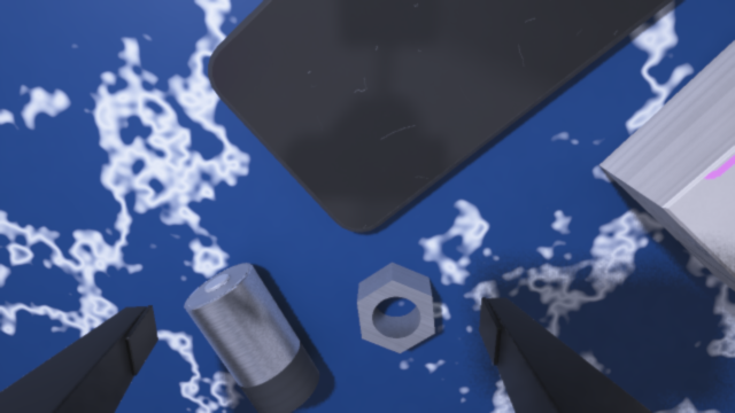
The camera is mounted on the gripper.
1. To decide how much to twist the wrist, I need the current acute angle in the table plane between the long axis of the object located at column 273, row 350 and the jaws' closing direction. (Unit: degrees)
64°
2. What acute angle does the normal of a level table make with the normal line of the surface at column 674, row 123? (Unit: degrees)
90°
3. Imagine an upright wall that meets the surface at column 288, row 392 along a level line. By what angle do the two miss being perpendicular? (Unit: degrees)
29°
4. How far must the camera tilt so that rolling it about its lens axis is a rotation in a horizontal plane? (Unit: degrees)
21°
